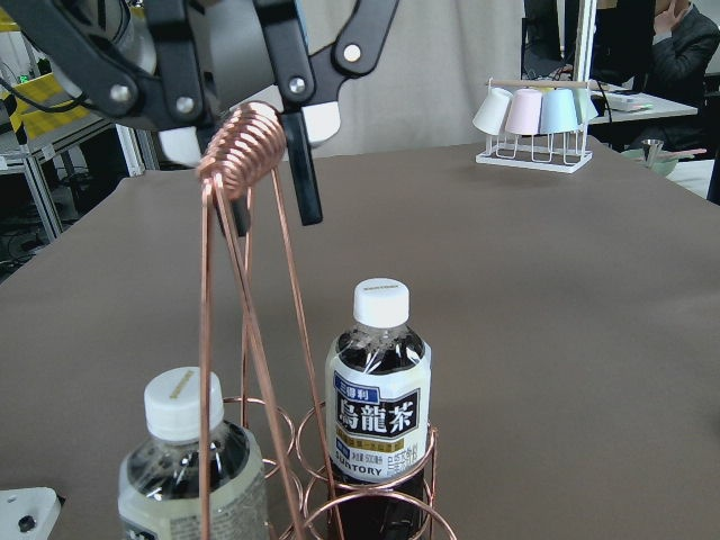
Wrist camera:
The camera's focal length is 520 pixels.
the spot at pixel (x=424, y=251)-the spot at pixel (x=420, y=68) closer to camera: the spot at pixel (x=424, y=251)
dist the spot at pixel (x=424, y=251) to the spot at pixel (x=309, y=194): 655mm
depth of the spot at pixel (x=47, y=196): 2011mm
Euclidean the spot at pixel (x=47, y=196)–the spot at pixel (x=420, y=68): 1500mm
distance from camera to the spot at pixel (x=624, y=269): 713mm
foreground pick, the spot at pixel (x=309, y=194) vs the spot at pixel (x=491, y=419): the spot at pixel (x=309, y=194)
